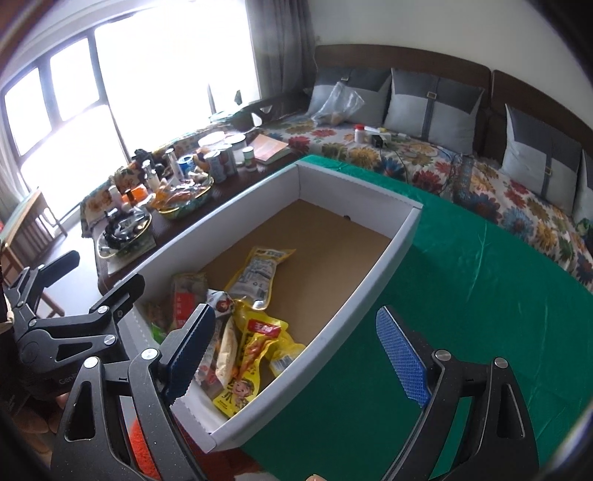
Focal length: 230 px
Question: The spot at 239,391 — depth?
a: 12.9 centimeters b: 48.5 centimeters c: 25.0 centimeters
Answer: c

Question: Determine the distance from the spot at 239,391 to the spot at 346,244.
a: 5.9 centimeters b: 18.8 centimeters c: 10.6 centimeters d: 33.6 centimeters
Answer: d

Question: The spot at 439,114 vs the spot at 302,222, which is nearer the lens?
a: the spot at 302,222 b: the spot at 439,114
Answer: a

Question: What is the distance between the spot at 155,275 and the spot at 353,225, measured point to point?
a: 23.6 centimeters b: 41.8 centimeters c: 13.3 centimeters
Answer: b

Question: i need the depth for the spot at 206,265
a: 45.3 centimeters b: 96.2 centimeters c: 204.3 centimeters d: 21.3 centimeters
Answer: a

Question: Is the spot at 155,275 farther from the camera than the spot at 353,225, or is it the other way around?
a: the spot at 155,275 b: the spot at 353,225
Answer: b

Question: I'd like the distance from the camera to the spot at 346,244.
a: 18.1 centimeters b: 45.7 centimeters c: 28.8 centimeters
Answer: b

